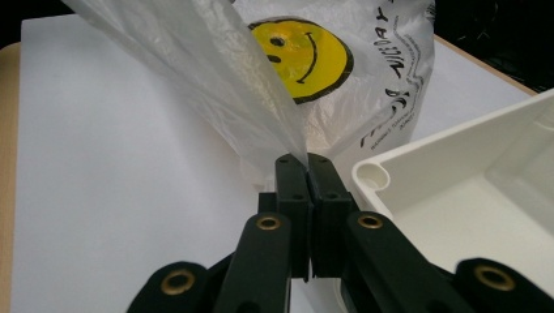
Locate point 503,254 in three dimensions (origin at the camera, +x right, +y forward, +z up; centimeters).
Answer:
(16.4, 20.4, -7.2)

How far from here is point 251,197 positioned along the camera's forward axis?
226 mm

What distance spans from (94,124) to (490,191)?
36.1 centimetres

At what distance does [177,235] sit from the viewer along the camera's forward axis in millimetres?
204

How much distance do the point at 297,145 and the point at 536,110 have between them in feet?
0.621

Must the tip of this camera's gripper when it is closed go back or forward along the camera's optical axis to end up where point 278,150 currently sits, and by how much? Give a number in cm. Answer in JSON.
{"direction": "forward", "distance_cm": 2.8}

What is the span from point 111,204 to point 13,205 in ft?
0.237

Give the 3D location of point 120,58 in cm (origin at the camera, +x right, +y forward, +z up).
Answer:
(-18.6, 33.7, 11.8)

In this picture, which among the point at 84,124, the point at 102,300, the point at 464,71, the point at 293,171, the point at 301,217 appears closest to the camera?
the point at 301,217

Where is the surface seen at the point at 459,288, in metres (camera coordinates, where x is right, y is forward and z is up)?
(0.036, 0.055, -0.026)

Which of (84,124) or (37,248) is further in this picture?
(84,124)

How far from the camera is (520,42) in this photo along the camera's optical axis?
61.52 inches

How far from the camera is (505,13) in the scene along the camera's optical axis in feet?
4.950

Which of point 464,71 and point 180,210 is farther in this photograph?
point 464,71

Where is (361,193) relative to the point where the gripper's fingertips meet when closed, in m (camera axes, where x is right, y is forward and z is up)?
(0.032, 0.025, -0.012)

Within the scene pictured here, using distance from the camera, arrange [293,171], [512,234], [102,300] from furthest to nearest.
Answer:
[512,234]
[102,300]
[293,171]

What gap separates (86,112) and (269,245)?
0.291 metres

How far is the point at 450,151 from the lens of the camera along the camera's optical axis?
18.1cm

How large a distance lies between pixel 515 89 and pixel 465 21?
135.3 cm

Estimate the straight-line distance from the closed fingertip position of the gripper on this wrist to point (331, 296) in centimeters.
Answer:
11.2

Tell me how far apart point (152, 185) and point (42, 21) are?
335 millimetres

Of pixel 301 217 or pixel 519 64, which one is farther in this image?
pixel 519 64

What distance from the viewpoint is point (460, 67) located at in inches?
14.26

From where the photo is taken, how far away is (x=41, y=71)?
0.316 m

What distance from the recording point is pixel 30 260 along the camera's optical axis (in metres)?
0.188

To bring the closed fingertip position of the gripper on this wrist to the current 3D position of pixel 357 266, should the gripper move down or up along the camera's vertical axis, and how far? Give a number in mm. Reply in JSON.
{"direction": "down", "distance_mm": 19}

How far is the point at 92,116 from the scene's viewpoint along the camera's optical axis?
27.5cm
